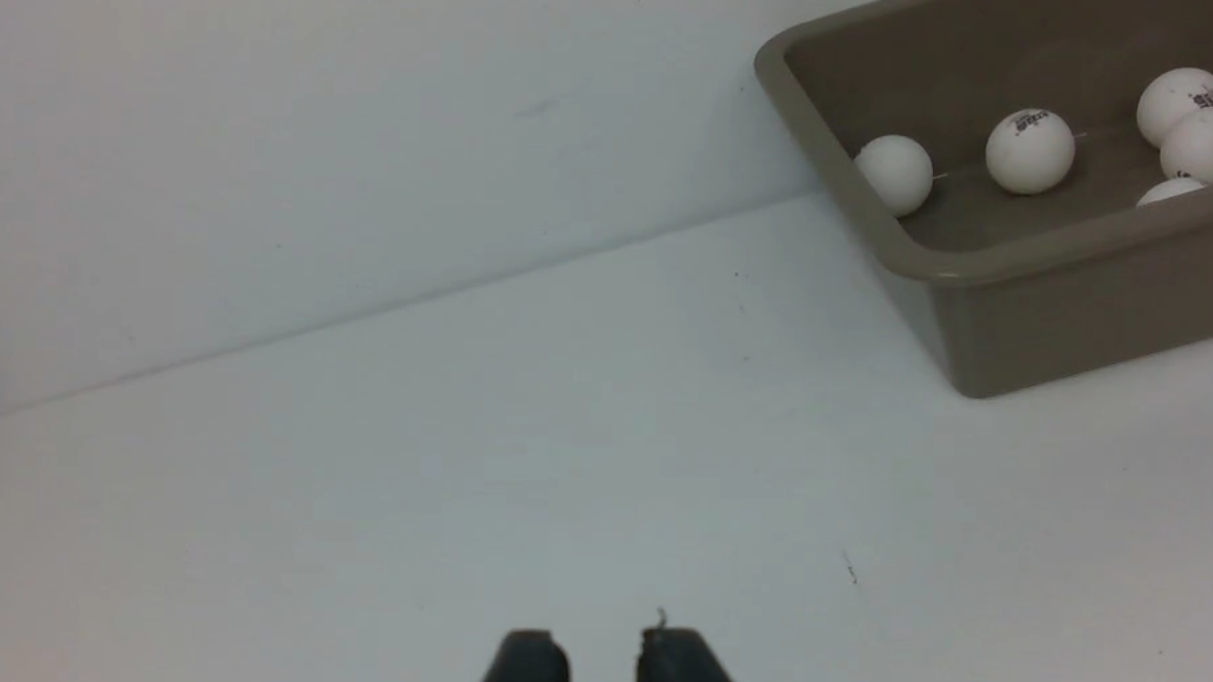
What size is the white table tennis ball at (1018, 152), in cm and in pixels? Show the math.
True size: about 4.0 cm
Edge pixels: (986, 152), (1074, 152)
Size in pixels = 1074 - 986 = 88 px
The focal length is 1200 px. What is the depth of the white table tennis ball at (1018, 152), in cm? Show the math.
Depth = focal length * true size / size in pixels = 1200 * 4.0 / 88 = 54.5 cm
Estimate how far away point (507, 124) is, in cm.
59.6
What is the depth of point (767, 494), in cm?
48.4
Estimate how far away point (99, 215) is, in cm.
59.1
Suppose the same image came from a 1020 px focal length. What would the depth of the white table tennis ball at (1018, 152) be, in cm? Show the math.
Depth = focal length * true size / size in pixels = 1020 * 4.0 / 88 = 46.4 cm
